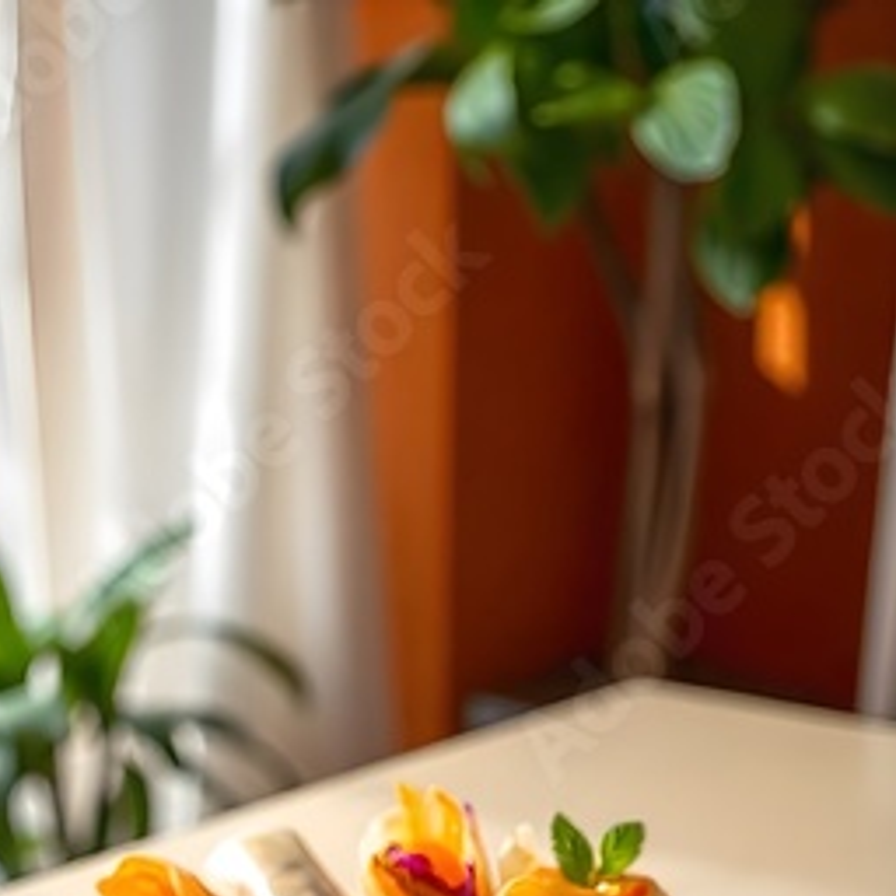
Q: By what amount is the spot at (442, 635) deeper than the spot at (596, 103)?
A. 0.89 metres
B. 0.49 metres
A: B.
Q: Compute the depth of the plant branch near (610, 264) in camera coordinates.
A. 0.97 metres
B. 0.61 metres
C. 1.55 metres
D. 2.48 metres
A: D.
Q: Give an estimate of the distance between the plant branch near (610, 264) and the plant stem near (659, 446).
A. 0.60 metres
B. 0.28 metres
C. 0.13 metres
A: C.
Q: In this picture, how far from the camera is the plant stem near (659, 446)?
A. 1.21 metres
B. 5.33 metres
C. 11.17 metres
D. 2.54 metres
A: D.
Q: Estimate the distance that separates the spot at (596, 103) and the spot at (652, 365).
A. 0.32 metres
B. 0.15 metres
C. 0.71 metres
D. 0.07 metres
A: A.
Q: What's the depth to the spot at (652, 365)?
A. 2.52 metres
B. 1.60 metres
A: A.
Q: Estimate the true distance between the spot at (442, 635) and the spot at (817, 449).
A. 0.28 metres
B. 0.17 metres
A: A.
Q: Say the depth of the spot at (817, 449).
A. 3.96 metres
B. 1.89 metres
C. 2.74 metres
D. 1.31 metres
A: C.
